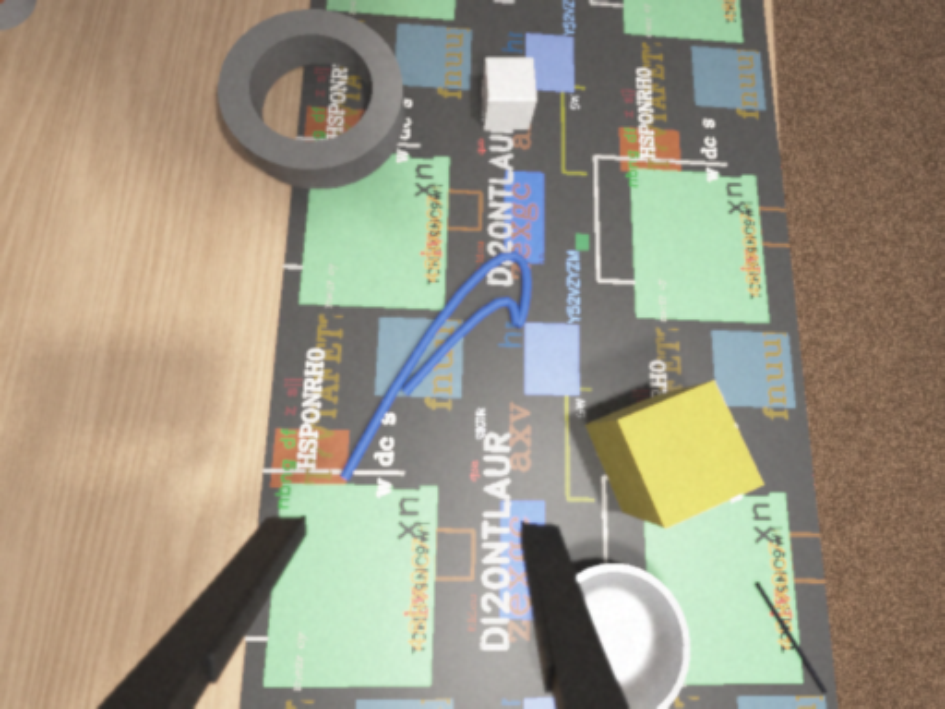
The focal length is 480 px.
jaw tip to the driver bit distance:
30.2 centimetres
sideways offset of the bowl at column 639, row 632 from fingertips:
10.6 centimetres right
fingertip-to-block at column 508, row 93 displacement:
3.3 centimetres right / 15.4 centimetres up / 24.4 centimetres forward
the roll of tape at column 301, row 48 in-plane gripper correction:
10.2 centimetres left / 18.8 centimetres up
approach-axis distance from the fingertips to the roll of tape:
26.6 centimetres
